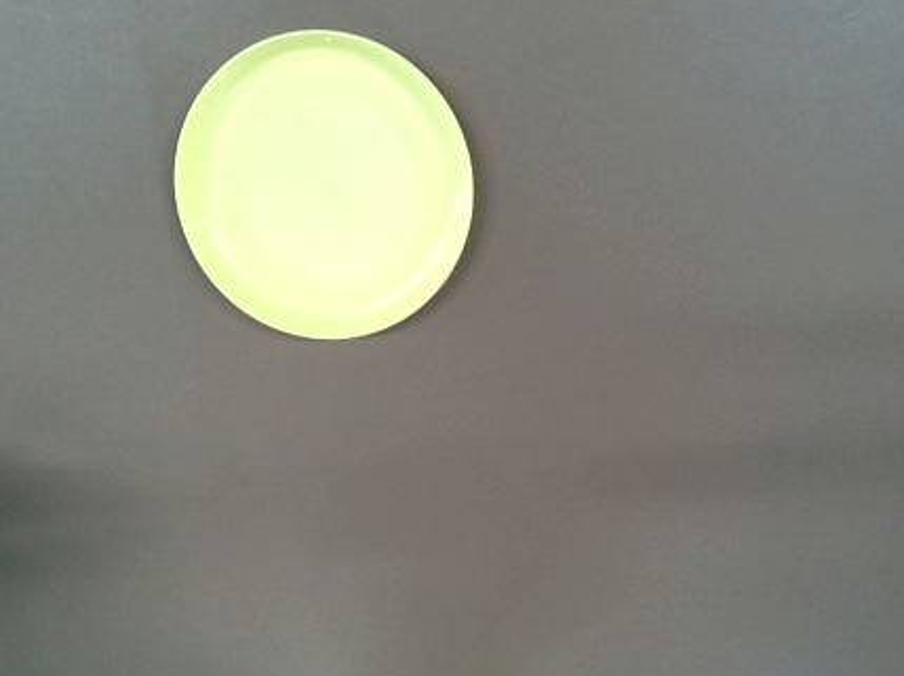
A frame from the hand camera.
Q: For a two-finger grasp, how wide is the yellow plate at (x=323, y=158)? [centimetres]
A: 18.5 centimetres
Q: What's the z-distance of the yellow plate at (x=323, y=158) from the camera? [centimetres]
A: 51.1 centimetres
